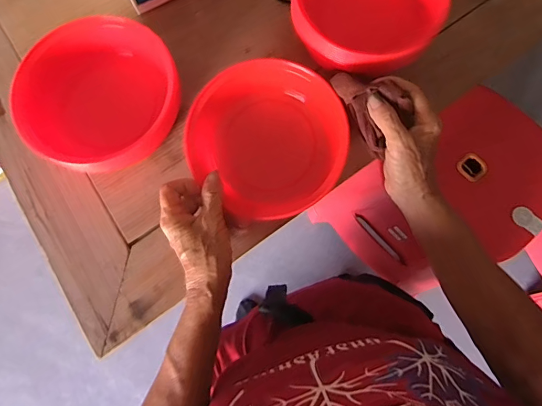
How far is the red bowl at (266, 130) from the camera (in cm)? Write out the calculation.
Edges: (183, 139), (350, 139)
Actual span ≈ 18.6 cm
Apparent span = 350 − 183 = 167 px
Focal length ≈ 410 px
Distance from the camera = focal length × actual span / apparent span = 410 × 18.6 / 167 = 45.7 cm
